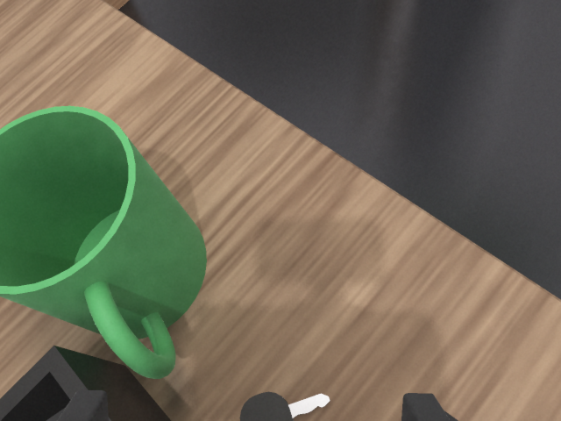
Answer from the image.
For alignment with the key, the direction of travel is right.
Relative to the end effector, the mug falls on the left.
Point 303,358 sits 161 mm from the gripper's fingertips.
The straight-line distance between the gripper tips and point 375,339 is 166 mm.
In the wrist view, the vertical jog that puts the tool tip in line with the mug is 2 mm up.
